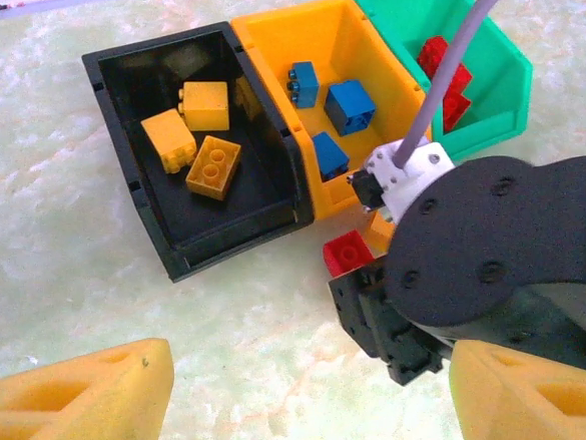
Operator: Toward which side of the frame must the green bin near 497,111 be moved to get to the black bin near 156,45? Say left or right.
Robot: left
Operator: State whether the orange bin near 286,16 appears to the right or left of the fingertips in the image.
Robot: left
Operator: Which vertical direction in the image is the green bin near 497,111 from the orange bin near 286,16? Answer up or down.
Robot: down
